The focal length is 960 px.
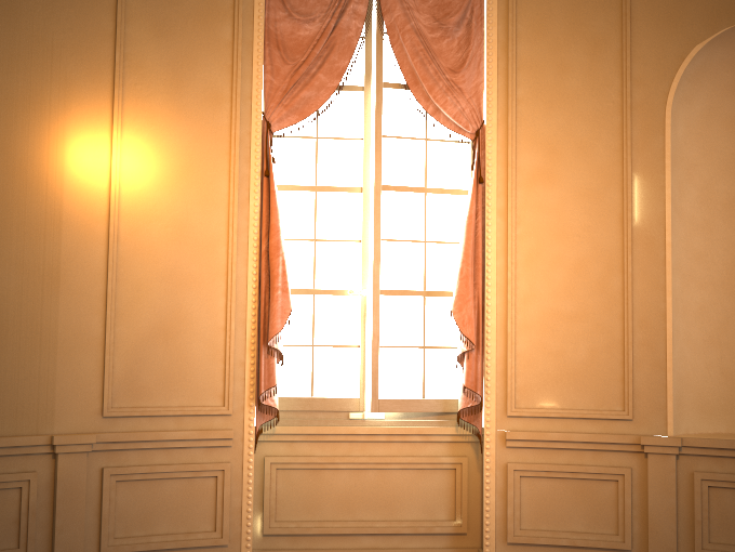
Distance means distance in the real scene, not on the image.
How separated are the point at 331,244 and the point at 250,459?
4.43 feet

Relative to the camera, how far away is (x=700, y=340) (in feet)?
17.8

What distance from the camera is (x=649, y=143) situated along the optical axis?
5.36m

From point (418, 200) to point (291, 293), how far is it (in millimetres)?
945

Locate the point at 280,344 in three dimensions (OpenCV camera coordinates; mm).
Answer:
(-489, 386, 5409)

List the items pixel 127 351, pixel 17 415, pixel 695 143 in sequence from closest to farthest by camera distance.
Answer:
1. pixel 17 415
2. pixel 127 351
3. pixel 695 143

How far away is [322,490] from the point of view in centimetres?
565

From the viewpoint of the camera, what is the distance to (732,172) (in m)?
5.54

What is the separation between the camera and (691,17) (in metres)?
5.32

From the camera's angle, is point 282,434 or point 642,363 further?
point 282,434

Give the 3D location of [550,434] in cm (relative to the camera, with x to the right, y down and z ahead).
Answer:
(103, 89, 536)

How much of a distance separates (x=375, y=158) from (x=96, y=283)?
175 cm

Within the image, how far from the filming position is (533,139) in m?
5.56

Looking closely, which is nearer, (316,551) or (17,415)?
(17,415)

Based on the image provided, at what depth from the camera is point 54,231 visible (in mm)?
4994

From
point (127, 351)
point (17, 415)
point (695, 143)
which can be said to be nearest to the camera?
point (17, 415)

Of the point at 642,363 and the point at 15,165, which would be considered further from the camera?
the point at 642,363

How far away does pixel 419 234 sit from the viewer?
5740 mm

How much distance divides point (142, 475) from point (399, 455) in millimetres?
1499

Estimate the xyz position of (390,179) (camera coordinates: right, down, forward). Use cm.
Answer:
(14, -58, 572)

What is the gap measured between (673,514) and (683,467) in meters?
0.26

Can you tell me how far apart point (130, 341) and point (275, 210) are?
1062 mm

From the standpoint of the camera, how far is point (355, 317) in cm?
574
